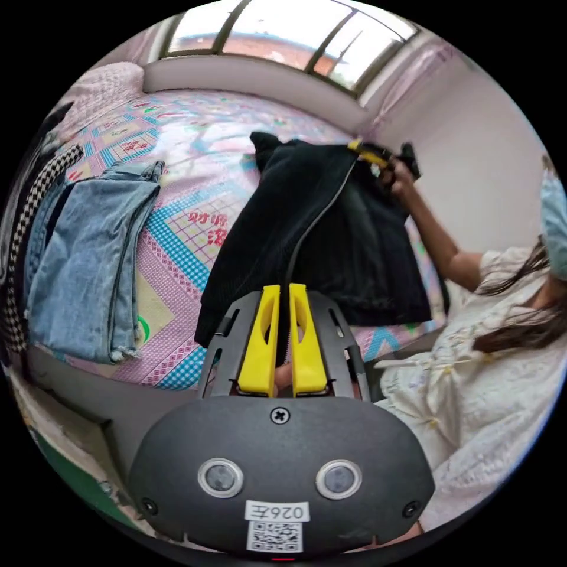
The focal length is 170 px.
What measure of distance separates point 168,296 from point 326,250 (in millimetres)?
320

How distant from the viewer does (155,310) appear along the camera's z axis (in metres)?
0.206

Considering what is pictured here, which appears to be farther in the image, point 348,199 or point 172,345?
point 348,199

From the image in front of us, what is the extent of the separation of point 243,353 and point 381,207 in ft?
2.367

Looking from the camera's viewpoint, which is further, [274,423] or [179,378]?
[179,378]

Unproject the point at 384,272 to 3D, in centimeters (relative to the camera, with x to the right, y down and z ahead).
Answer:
(27.9, -4.4, 41.9)

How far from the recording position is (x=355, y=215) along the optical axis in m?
0.443

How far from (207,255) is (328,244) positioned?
253 millimetres

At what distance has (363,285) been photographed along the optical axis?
365 mm

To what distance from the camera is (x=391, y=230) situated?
0.523m

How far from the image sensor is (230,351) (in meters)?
0.073

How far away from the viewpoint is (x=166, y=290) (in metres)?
0.222

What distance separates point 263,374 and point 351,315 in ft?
1.009

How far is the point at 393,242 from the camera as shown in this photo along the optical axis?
501 millimetres

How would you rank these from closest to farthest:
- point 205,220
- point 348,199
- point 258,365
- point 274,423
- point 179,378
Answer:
point 274,423
point 258,365
point 179,378
point 205,220
point 348,199

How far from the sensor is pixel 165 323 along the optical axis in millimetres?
207

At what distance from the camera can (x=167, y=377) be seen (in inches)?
7.20

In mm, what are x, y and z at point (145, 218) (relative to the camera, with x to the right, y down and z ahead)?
(-256, -126, 222)

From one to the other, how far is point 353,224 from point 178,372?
0.512 metres

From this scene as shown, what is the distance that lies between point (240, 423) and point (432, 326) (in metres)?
0.794

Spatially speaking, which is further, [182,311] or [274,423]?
[182,311]

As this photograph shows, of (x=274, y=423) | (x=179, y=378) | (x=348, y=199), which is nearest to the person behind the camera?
(x=274, y=423)

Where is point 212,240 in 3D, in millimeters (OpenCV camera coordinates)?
(-134, -87, 278)
